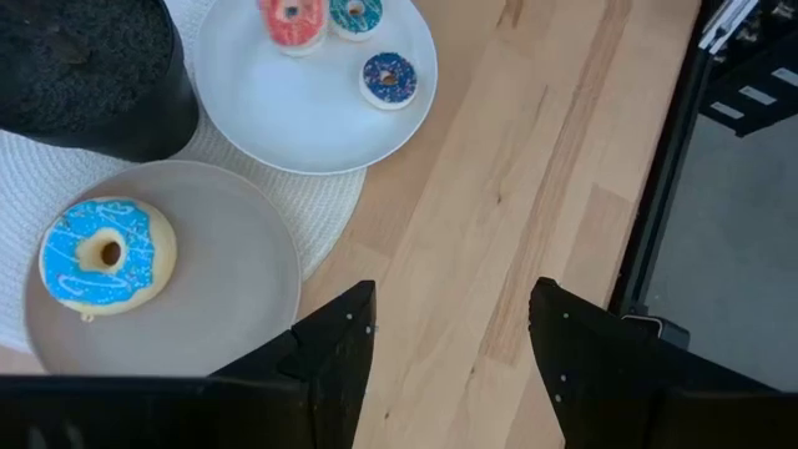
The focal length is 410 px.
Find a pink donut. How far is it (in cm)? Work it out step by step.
Pixel: (294, 18)
Opposite edges: (266, 23), (324, 23)
Apparent size = 324 - 266 = 58 px
True size ≈ 4.7 cm
Depth = focal length × true size / apparent size = 410 × 4.7 / 58 = 33.2 cm
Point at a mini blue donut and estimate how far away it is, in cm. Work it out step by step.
Pixel: (389, 80)
Opposite edges: (360, 81), (417, 81)
Apparent size = 417 - 360 = 57 px
True size ≈ 4.7 cm
Depth = focal length × true size / apparent size = 410 × 4.7 / 57 = 33.8 cm
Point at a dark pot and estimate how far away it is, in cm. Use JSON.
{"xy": [145, 132], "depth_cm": 27.1}
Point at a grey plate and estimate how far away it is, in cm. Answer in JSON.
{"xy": [222, 309], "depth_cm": 30.7}
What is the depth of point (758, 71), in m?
0.516
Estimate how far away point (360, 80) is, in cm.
33.8
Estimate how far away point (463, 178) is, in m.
0.354
